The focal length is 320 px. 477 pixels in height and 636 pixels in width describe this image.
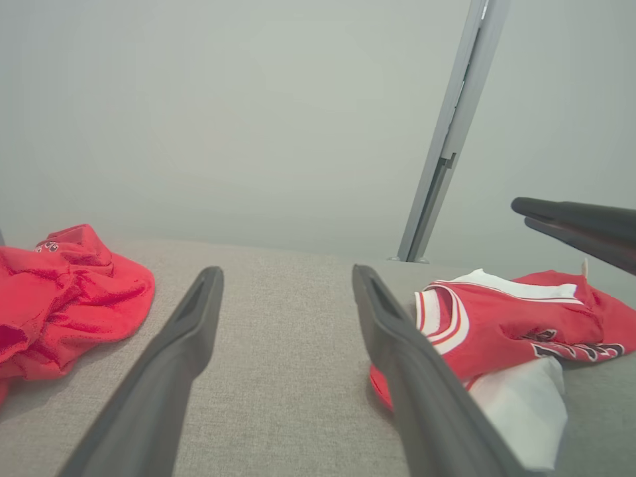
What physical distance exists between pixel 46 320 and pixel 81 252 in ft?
0.313

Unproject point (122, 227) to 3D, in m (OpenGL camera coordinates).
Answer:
(-0.435, 0.025, -0.690)

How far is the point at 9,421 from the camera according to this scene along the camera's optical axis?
181 millimetres

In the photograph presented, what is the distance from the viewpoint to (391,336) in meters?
0.077

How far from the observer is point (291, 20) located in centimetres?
59.0

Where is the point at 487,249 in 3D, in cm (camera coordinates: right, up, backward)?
(42.3, -2.8, -83.8)

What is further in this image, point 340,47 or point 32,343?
point 340,47

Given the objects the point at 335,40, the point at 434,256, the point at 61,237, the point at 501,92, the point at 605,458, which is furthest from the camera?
the point at 434,256

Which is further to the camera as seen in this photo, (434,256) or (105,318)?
(434,256)

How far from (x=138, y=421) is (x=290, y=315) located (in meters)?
0.271

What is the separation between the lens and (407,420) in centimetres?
6.7

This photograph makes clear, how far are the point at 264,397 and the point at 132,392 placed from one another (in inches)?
7.63

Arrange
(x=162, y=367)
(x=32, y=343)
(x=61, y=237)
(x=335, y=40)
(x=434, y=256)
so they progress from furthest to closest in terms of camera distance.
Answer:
(x=434, y=256), (x=335, y=40), (x=61, y=237), (x=32, y=343), (x=162, y=367)

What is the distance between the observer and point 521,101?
0.701m

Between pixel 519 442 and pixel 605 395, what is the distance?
150mm

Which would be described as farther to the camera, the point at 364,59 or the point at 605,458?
the point at 364,59

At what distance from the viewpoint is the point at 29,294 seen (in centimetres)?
22.4

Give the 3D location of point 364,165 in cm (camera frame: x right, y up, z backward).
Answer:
(9.9, 15.6, -71.3)

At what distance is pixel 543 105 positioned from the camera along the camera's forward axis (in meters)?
0.708

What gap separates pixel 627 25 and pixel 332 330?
2.809ft

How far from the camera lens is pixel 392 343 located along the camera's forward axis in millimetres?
76

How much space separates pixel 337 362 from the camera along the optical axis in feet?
0.900

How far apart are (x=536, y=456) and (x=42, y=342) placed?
34.2cm
